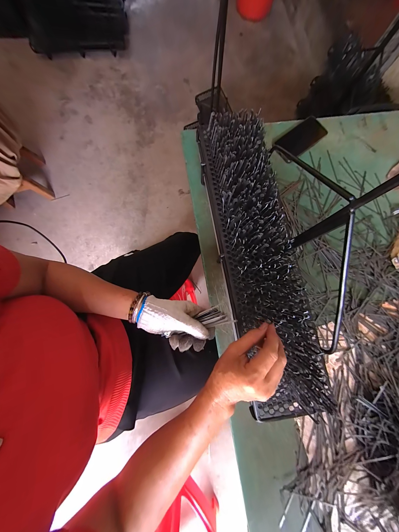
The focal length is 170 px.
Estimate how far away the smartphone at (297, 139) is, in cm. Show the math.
Edge pixels: (275, 149), (316, 118)
True size parallel to the image plane: about 14.7 cm
Size in the image = sqrt((316 - 275)^2 + (149 - 118)^2) = 51 px
Distance from the camera = focal length * true size / size in the image = 170 * 14.7 / 51 = 49.0 cm
